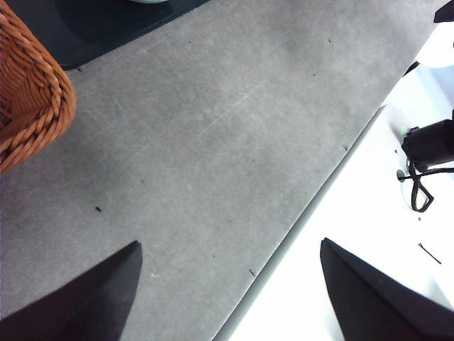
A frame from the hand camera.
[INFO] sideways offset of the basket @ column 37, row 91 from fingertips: left: 132 millimetres
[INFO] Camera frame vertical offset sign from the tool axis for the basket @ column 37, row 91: up
